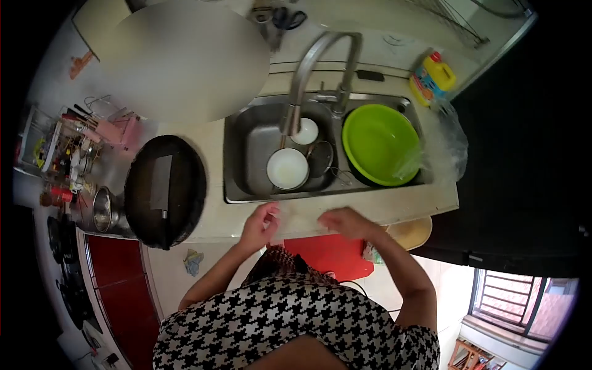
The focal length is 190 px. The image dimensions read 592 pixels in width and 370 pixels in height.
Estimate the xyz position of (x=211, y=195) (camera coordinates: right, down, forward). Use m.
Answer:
(-0.275, 0.022, 0.525)

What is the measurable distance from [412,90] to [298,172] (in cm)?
58.1

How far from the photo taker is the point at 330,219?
0.427 m

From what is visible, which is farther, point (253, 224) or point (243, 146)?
point (243, 146)

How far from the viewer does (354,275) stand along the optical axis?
122.0cm

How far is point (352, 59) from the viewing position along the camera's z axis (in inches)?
14.48

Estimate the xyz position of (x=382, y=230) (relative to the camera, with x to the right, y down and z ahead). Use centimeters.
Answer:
(17.2, 9.1, 37.1)

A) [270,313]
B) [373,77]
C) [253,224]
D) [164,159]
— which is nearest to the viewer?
[270,313]

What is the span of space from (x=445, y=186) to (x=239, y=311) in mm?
726

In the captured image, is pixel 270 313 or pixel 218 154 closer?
pixel 270 313

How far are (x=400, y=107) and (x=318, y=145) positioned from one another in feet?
1.272

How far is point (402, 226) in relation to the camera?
2.406ft

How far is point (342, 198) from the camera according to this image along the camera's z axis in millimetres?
535

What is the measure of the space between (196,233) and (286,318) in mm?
421

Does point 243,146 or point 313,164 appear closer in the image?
point 243,146

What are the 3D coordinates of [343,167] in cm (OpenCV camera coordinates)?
(13.4, -6.8, 60.1)

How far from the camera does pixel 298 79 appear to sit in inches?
11.05

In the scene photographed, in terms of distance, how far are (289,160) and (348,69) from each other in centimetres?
36.1

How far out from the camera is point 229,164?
591 millimetres

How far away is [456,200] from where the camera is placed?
1.813 ft

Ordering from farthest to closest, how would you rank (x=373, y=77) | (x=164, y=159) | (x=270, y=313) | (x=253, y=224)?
(x=373, y=77)
(x=164, y=159)
(x=253, y=224)
(x=270, y=313)

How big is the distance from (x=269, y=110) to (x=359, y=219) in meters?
0.540

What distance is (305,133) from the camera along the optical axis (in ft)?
2.314
